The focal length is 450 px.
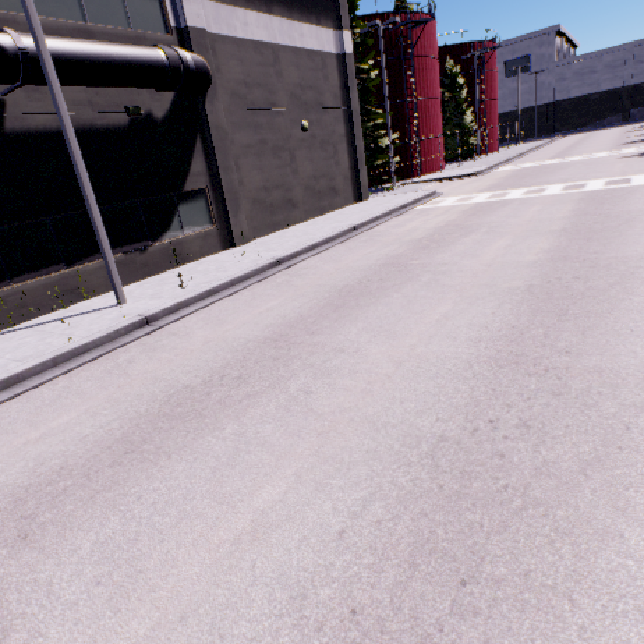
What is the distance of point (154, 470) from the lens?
457 cm

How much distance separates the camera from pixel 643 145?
1242 inches

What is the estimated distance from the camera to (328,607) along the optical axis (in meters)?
2.90

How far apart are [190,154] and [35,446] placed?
12490mm

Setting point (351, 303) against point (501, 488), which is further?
point (351, 303)

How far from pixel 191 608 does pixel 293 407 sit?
105 inches

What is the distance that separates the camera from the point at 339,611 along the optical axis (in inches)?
113

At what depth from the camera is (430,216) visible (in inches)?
712

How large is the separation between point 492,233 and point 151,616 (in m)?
12.7

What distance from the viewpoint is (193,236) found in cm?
1562

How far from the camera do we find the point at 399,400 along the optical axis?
524 cm

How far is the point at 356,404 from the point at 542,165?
3122 centimetres

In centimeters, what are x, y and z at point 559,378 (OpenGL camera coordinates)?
(263, -64, -524)

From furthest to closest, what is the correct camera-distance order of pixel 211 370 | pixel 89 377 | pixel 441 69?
pixel 441 69
pixel 89 377
pixel 211 370

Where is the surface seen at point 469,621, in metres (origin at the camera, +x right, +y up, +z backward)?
(0.87, -1.80, -2.73)

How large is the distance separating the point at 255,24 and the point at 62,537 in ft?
64.8

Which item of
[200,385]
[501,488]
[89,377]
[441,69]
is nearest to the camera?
[501,488]

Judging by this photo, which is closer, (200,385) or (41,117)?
(200,385)

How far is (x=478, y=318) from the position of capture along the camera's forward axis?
23.9ft

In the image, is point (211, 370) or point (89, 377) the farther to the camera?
point (89, 377)

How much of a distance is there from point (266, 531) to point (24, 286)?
34.9 feet

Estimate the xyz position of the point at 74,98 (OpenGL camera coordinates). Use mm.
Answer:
(-6821, 6131, -11824)

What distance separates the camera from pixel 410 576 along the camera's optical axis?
3054mm
